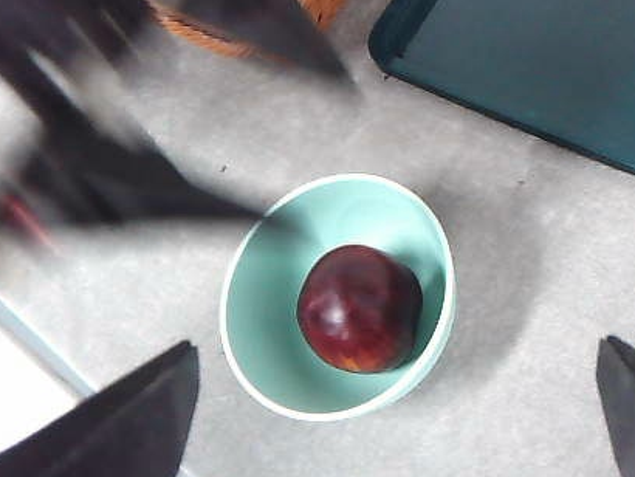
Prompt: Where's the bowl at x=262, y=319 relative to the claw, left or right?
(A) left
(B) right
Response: (A)

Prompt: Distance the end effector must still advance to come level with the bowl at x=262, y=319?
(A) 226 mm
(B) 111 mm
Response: (A)

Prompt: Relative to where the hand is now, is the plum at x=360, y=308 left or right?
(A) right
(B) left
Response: (B)

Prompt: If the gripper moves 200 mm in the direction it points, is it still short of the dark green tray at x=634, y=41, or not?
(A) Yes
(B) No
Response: (A)

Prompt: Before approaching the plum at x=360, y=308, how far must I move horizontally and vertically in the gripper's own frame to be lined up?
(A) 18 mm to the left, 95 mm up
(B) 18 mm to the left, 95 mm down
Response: (B)

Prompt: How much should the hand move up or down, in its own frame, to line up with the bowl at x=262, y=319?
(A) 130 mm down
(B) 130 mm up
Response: (A)

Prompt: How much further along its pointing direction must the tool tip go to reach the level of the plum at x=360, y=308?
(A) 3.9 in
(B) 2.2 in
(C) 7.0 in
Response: (C)

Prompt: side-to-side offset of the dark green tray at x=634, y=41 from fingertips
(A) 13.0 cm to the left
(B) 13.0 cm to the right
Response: (B)

